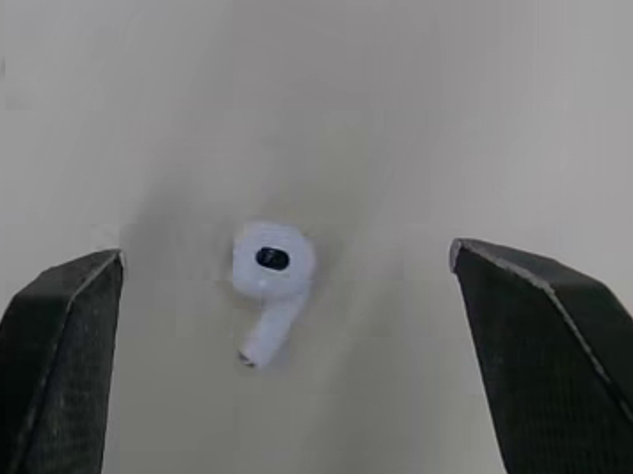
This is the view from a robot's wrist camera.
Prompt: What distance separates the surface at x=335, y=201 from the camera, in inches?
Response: 5.3

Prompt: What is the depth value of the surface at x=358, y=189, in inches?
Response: 5.3

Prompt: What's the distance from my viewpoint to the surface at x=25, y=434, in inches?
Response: 2.4

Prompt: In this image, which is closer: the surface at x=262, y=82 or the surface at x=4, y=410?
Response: surface at x=4, y=410

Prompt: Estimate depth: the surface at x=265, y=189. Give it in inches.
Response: 5.3

